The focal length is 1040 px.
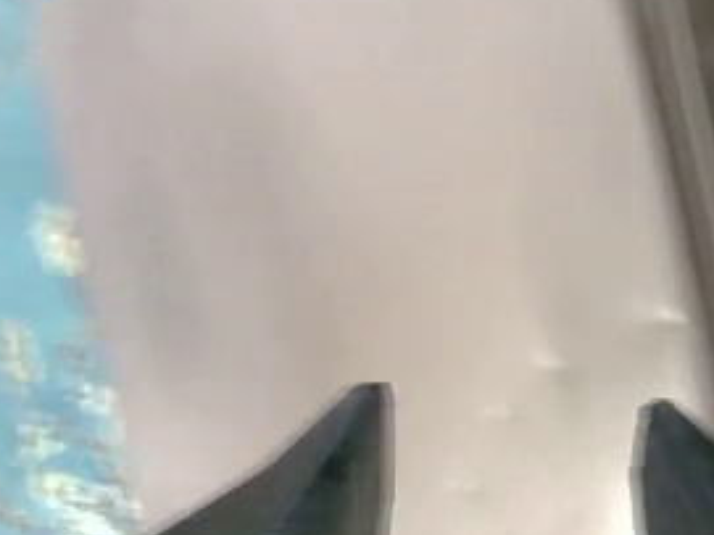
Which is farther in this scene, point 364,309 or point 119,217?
point 119,217

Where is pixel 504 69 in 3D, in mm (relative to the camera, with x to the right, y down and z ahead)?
(29, -39, 203)

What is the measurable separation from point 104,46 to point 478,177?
12.3cm

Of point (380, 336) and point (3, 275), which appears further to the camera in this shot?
point (3, 275)

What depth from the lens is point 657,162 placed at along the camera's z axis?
18.5 centimetres

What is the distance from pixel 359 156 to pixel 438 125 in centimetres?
2.3

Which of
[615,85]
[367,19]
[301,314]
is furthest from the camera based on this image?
[301,314]

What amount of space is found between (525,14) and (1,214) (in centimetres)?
27.9

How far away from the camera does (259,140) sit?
250 millimetres

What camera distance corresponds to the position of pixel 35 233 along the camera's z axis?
0.408 meters

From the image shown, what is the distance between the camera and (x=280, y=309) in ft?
0.824

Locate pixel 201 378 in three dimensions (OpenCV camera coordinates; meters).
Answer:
(-0.039, 0.029, 0.274)

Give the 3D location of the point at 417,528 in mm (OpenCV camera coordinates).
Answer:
(14, 58, 229)

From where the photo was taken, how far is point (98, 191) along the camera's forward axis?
0.292 meters

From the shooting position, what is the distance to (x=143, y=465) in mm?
294

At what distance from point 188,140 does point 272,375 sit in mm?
62

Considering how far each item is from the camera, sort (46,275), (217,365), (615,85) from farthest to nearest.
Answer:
1. (46,275)
2. (217,365)
3. (615,85)

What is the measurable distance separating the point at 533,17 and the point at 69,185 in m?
0.155

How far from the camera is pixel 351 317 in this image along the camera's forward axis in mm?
236

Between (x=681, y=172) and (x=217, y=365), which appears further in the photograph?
(x=217, y=365)

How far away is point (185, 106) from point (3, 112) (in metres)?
0.174

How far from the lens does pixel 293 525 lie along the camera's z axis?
0.097m

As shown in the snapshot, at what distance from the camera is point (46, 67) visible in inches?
11.86
